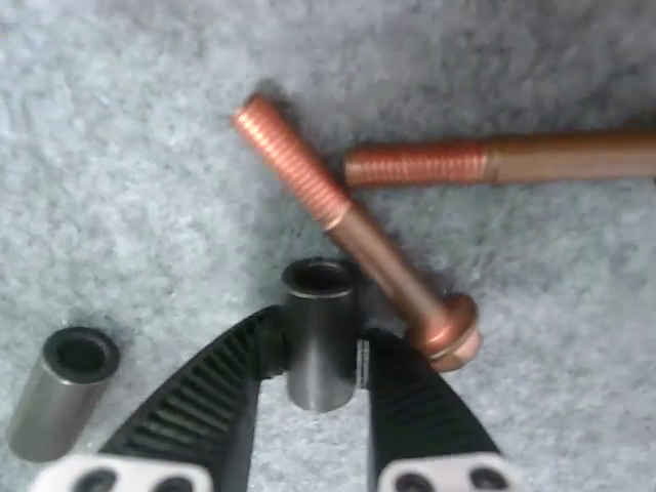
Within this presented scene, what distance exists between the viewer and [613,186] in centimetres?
10.3

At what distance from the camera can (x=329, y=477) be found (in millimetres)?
147

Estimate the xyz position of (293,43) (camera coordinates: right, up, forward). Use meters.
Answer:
(-0.009, 0.039, 0.090)

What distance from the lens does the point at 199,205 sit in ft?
0.343

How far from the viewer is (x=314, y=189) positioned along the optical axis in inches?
3.73

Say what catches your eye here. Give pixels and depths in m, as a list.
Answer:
- copper bolt (355,231): 0.098 m
- spare sleeve (64,390): 0.107 m
- grey worktop (123,154): 0.099 m

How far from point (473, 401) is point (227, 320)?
73 mm

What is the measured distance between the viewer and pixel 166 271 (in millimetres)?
112

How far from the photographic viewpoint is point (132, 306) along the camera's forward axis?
4.59 inches

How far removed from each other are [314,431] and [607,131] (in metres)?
0.108

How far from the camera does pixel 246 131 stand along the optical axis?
9.0 cm

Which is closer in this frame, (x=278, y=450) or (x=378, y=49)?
(x=378, y=49)

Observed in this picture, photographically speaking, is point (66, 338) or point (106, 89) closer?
point (106, 89)

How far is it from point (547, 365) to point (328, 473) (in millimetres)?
74

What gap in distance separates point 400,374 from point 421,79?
62 millimetres

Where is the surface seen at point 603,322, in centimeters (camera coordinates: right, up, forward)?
(6.8, -2.0, 12.0)

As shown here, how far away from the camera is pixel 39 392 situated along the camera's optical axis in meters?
0.109
